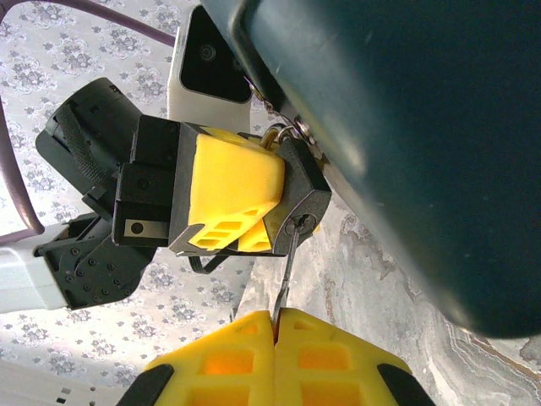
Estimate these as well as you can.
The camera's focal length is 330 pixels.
What's the distance from my viewpoint to point (90,35)? Measure in centimetres. Tell me briefly. About 56.8cm from the camera.
I need to know if point (373,340) is closer than 17cm to the camera. No
If I'm looking through this camera, how far away is point (297,323)? Measure in centimetres. Tell me briefly. Around 8.2cm.
Hey, which is nearer the camera, point (217,189) or point (122,188)? Answer in a sentence. It looks like point (217,189) is nearer.
How far does point (297,323) sit from point (217,189)? Measure in centimetres. Tell me briefly. Estimated: 4.6cm.
Which one is more in the foreground, point (396,377) or point (248,163)? Answer in a sentence. Point (396,377) is in front.
Estimate the true distance between point (90,35) and point (373,340). Measure in centimetres. Tell me briefly. approx 64.4cm
